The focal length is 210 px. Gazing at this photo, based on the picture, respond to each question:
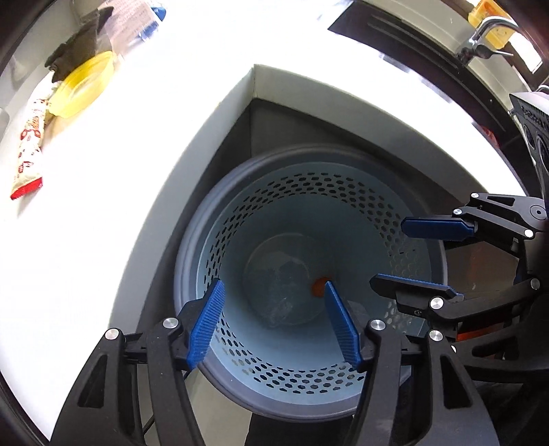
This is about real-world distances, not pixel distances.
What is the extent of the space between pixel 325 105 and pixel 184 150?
0.356ft

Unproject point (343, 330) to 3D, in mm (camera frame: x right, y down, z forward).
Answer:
(31, 45, 83)

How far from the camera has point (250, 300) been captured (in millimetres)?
364

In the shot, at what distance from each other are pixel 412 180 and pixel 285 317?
0.30 meters

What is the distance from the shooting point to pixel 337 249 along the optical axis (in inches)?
14.75

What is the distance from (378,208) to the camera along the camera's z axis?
0.23 m

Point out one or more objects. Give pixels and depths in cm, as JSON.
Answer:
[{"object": "orange cap", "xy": [318, 286], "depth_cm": 37.5}, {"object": "blue bin", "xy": [343, 191], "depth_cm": 24.6}]

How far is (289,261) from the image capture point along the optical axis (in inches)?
15.28

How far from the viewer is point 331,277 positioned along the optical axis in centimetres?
38.6

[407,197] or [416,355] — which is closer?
[416,355]

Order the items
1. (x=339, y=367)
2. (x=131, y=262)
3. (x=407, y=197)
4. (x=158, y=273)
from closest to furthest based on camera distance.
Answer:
(x=131, y=262) → (x=158, y=273) → (x=407, y=197) → (x=339, y=367)

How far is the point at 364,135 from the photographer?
14.9 centimetres

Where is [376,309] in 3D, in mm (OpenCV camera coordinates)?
(147, 115, 261)

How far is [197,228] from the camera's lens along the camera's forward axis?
155 mm

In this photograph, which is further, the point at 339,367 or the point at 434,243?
the point at 339,367

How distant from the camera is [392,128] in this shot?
0.13 meters

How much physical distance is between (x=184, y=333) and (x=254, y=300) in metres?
0.30
